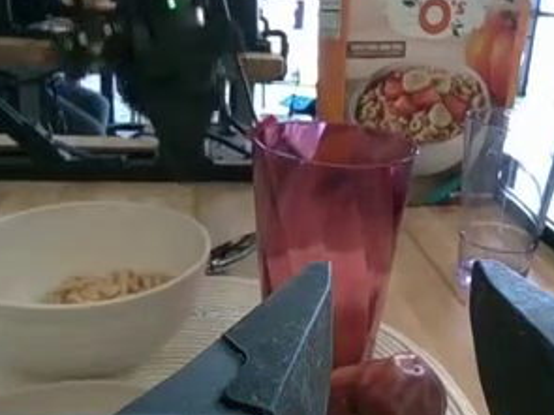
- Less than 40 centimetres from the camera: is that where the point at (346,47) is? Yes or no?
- no
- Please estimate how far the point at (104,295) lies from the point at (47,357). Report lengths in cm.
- Around 6.7 centimetres.
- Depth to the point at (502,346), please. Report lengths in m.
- Estimated at 0.086 metres.
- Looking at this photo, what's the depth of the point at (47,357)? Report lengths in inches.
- About 11.1 inches.
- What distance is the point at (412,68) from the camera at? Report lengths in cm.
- Roughly 53.1 centimetres.
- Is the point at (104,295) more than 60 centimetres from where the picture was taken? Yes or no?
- no
